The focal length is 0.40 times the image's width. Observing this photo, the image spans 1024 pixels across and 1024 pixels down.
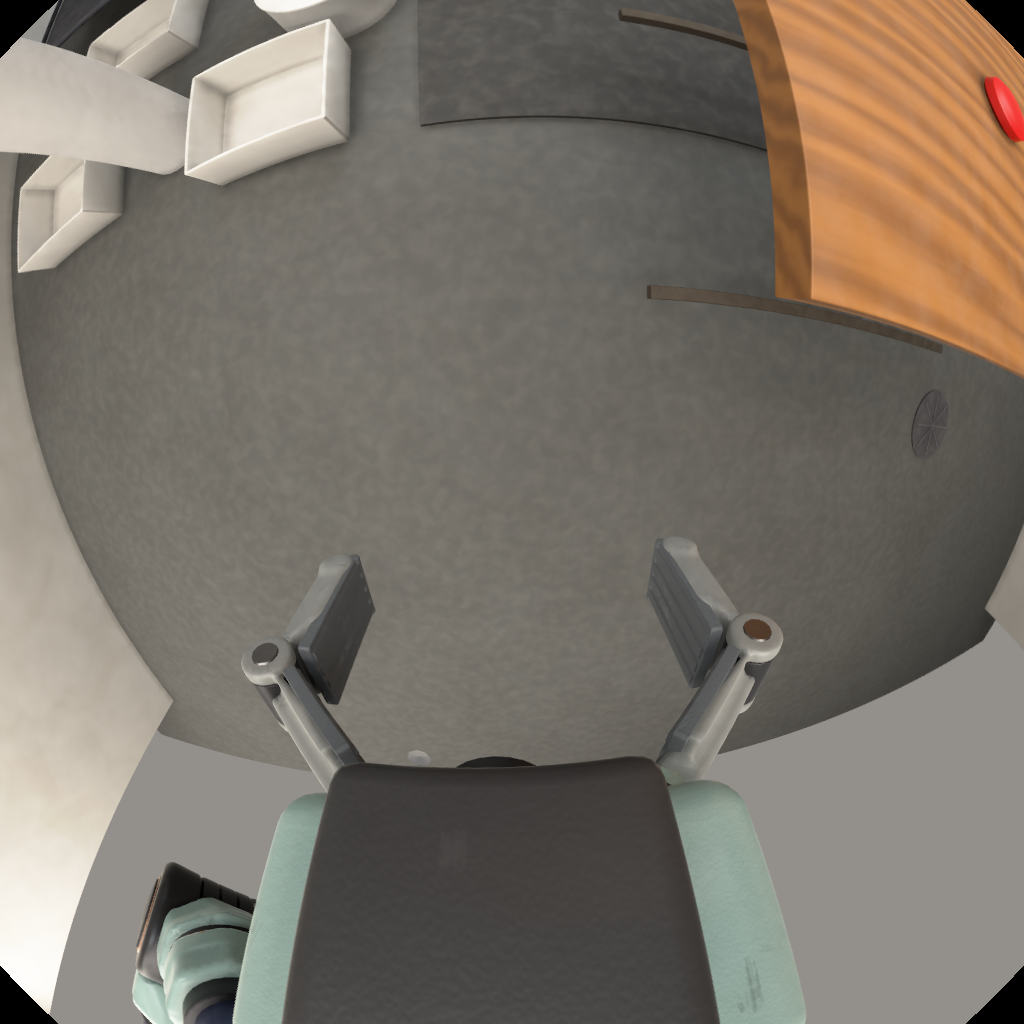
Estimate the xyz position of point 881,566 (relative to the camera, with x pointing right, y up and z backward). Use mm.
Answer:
(1765, -260, -1399)

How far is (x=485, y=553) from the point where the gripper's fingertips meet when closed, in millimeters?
1163

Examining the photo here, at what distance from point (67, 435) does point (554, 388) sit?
2.032 metres

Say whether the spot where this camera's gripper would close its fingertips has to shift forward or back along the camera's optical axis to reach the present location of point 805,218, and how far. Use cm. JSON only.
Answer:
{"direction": "forward", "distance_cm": 5.5}

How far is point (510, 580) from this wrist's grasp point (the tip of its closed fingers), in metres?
1.223

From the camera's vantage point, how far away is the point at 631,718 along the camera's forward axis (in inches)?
69.26

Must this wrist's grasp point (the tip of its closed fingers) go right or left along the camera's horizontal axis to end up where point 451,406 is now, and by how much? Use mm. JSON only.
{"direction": "left", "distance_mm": 161}

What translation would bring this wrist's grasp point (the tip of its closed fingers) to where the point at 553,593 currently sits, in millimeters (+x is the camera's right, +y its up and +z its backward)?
(142, -254, -1236)

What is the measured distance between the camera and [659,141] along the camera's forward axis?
2.362 feet

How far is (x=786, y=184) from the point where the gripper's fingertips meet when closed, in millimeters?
349

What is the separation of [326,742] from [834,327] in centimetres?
151.2

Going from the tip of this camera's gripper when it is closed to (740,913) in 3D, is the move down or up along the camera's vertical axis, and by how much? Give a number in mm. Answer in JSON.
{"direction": "down", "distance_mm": 26}

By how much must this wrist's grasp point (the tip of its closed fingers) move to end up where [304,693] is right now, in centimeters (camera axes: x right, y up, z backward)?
(-4.5, -1.9, 5.7)

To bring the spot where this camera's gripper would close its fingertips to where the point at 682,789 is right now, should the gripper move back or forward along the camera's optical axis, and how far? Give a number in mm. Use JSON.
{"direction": "back", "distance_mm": 89}

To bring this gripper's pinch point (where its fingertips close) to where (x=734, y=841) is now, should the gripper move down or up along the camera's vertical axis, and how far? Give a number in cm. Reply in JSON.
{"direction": "down", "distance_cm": 2.1}

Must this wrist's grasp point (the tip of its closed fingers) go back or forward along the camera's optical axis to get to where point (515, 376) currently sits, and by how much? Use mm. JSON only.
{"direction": "forward", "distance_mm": 902}

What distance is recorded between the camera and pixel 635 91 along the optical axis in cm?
63.6

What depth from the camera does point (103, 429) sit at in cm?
101.8

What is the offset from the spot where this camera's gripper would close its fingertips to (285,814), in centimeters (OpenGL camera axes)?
(-3.2, -2.3, 9.2)

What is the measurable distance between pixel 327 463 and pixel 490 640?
845 millimetres
